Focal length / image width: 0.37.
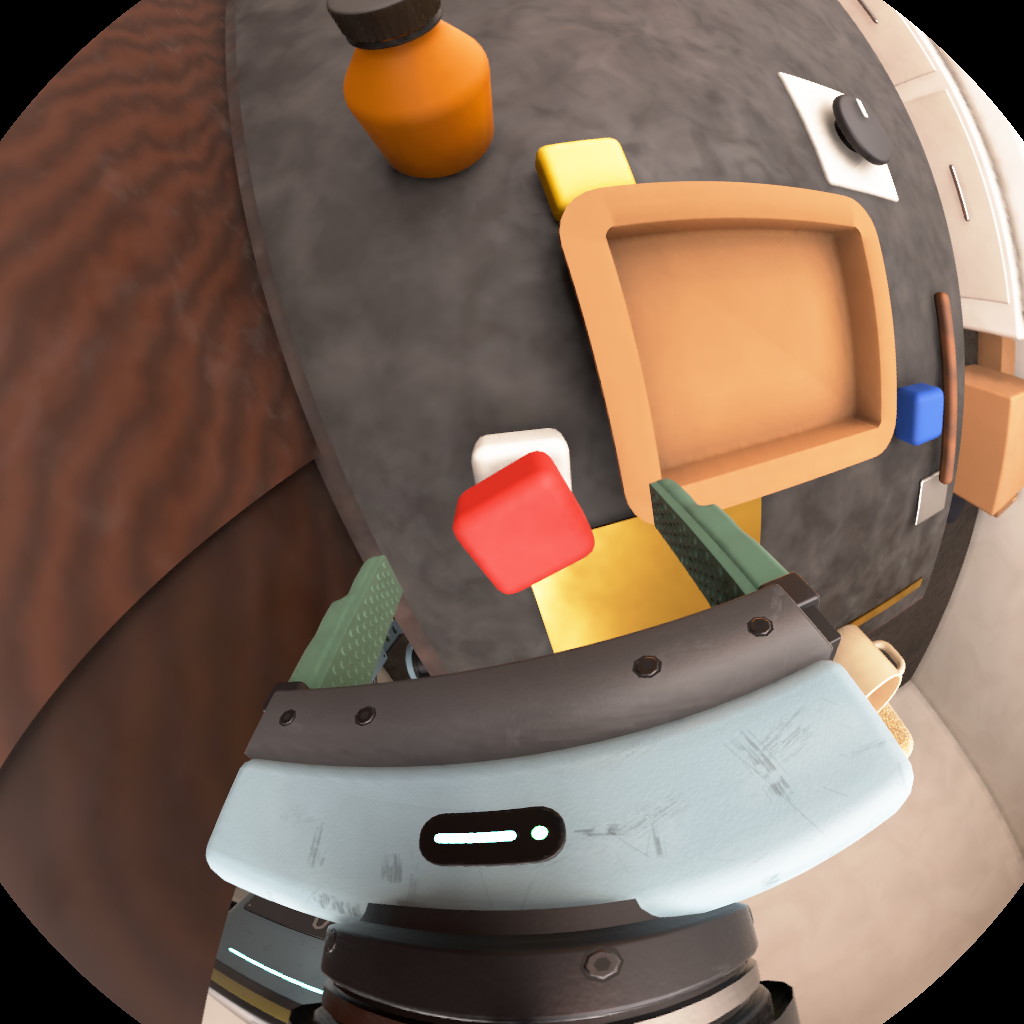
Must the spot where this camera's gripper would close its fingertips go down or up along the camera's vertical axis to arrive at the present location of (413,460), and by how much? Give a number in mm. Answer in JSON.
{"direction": "up", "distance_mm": 44}

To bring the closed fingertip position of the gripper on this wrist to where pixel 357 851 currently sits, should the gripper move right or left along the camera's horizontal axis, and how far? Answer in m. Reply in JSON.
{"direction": "left", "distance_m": 0.024}

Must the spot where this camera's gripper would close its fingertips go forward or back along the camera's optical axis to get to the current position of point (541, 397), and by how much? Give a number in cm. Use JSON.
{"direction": "forward", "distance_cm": 6.3}

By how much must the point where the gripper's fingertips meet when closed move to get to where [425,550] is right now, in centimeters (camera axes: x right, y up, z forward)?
(-6.2, -1.5, 10.5)

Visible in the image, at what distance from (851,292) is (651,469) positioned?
217 mm

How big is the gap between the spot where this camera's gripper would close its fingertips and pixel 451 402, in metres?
0.106

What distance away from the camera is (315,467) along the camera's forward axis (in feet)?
0.788

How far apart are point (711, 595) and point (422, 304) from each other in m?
0.202

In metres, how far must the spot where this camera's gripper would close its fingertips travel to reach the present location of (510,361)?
0.112

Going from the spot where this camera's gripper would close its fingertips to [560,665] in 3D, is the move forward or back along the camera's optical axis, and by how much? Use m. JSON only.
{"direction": "back", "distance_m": 0.092}

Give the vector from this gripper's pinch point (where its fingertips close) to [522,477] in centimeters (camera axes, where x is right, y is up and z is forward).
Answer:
(0.2, 2.6, 0.9)

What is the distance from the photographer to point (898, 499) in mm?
244

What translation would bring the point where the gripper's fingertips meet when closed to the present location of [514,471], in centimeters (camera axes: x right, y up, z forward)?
(-0.1, 3.0, 2.0)

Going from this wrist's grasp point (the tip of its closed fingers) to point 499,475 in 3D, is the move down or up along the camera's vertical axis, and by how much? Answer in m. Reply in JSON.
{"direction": "up", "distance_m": 0.029}

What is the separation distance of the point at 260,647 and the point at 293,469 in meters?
0.107

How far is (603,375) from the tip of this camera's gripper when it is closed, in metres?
0.093

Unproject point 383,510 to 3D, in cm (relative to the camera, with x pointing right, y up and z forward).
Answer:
(-8.6, 0.1, 24.4)

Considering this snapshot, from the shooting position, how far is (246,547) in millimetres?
158

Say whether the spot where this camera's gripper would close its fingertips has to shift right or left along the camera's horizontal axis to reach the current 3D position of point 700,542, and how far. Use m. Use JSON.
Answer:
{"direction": "right", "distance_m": 0.051}

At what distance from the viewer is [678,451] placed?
8.86 inches
